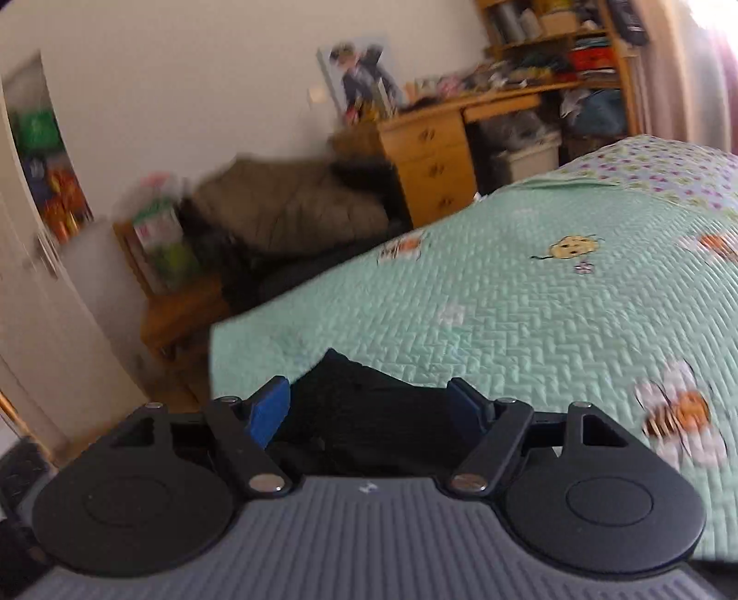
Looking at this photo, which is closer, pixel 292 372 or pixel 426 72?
pixel 292 372

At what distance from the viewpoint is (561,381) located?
33.1 cm

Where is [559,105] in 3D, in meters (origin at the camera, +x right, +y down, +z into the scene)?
(1.190, -1.225, 1.677)

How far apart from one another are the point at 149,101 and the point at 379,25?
52.01 inches

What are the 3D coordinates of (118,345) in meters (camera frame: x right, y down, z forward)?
(-1.374, 0.250, 1.488)

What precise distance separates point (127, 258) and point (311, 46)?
141.6 centimetres

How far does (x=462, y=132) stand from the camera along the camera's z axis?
138.6 cm

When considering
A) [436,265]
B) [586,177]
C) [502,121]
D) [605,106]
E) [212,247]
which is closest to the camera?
[436,265]

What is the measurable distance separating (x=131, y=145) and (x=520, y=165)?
2124 mm

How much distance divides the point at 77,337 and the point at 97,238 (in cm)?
52.3

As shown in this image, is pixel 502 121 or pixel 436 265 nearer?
pixel 436 265

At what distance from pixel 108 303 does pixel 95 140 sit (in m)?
0.85

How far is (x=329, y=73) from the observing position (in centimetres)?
152.2

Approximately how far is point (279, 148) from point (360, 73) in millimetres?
606

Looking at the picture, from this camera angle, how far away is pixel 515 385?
35.2 cm

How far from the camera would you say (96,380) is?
1.15 metres

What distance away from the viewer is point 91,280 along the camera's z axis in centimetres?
132.5

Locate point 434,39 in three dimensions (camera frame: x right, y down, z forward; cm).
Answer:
(40.1, -163.5, 168.1)

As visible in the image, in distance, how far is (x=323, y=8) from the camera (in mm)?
1356

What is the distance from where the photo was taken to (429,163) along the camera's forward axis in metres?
1.38

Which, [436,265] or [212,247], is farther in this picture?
[212,247]

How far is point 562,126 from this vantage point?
1745 millimetres

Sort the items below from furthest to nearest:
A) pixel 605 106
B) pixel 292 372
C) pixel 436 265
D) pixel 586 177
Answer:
pixel 605 106 → pixel 586 177 → pixel 436 265 → pixel 292 372
